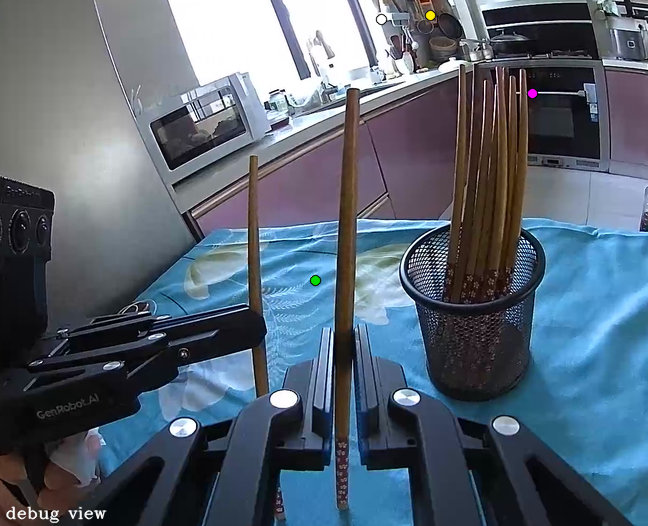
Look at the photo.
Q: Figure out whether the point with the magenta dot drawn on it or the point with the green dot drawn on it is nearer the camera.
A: Going with the point with the green dot drawn on it.
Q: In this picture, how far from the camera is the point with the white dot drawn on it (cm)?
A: Depth: 179 cm.
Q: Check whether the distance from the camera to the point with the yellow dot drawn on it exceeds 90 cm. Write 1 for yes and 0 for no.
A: 1
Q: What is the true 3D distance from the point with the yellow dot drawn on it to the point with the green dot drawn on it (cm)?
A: approx 272 cm
